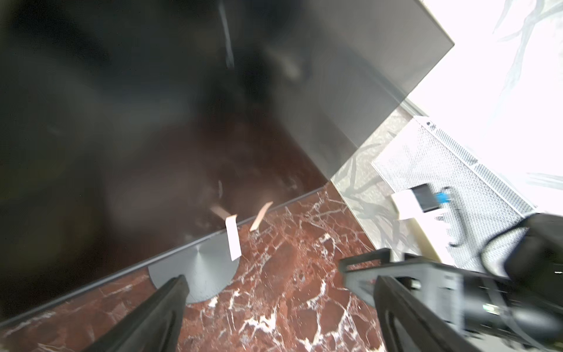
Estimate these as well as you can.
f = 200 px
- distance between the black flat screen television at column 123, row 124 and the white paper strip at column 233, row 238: 25.2 centimeters
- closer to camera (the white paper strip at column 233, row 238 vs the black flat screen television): The black flat screen television
